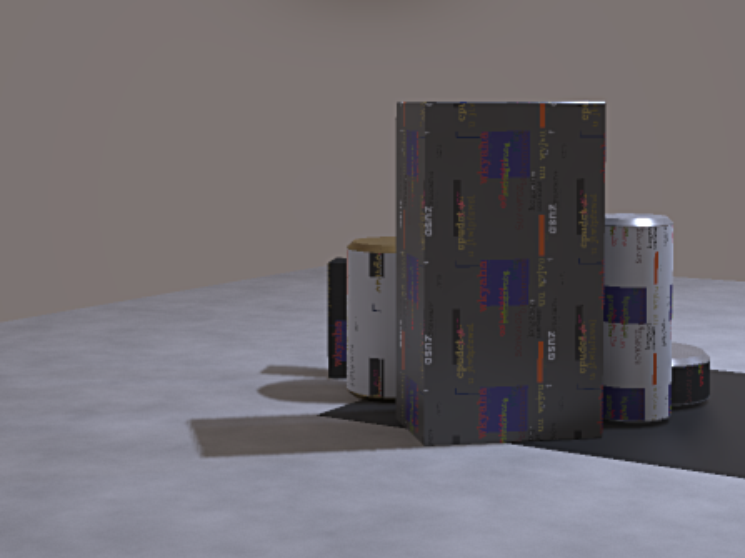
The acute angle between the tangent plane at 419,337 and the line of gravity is 0 deg.
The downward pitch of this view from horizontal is 7 deg.
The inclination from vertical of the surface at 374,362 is 0 deg.
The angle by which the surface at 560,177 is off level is 90 deg.
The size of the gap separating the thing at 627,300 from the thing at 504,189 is 1 cm.
